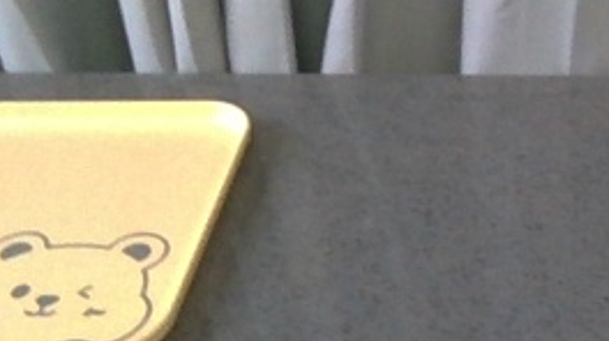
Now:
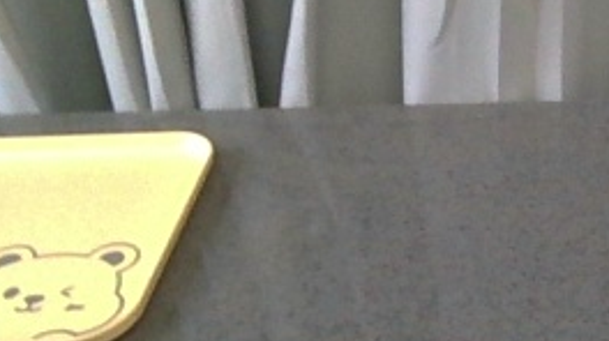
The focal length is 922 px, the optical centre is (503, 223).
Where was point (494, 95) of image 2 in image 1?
[565, 67]
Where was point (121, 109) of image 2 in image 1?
[143, 69]
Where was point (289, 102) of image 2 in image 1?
[333, 67]
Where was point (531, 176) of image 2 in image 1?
out of view
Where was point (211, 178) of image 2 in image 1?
[247, 157]
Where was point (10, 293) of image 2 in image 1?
[19, 292]
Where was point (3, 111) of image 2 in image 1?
[11, 69]
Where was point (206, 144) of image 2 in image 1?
[241, 115]
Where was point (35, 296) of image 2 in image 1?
[48, 296]
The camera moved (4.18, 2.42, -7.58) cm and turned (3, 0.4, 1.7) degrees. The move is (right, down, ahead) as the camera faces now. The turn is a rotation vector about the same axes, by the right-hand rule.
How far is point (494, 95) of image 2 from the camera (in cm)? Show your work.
In image 1: (565, 67)
Lens distortion: small
Without the rotation = (565, 67) rotated by (-3, -0.4, -1.7) degrees = (554, 115)
Shift in x = 554 - 494 = 60 px
Pixels from centre = 554 - 503 = 51 px
Depth = (focal length * move right - pixels from centre * move ahead) / shift = (922 * 4.18 - 51 * (-7.58)) / 60 = (3853.96 - (-386.58)) / 60 = 4240.54 / 60 = 70.7 cm
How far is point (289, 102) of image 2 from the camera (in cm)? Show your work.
In image 1: (333, 67)
Lens distortion: small
Without the rotation = (333, 67) rotated by (-3, -0.4, -1.7) degrees = (324, 121)
Shift in x = 324 - 289 = 35 px
Pixels from centre = 324 - 503 = -179 px
Depth = (focal length * move right - pixels from centre * move ahead) / shift = (922 * 4.18 - (-179) * (-7.58)) / 35 = (3853.96 - 1356.82) / 35 = 2497.14 / 35 = 71.3 cm
